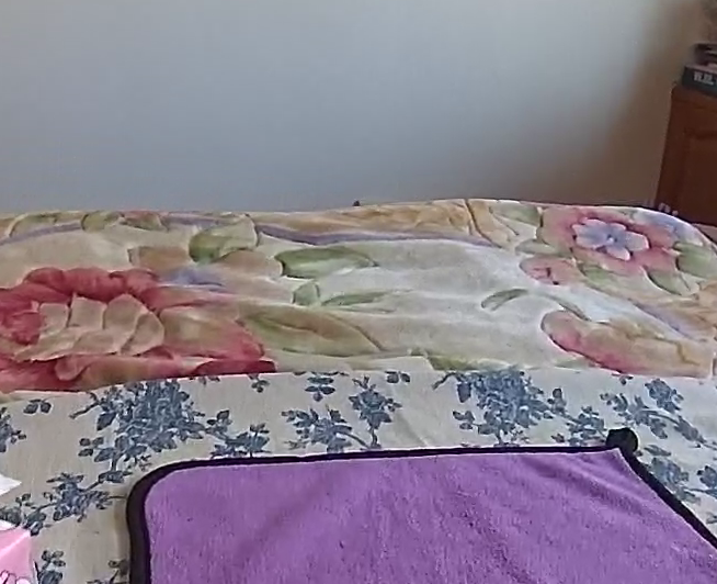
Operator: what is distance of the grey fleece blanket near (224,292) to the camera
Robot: not in view
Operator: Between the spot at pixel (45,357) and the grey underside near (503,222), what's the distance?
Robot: not in the image
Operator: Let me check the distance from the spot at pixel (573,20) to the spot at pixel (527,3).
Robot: 0.4 feet
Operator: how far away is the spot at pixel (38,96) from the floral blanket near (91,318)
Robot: 3.3 feet
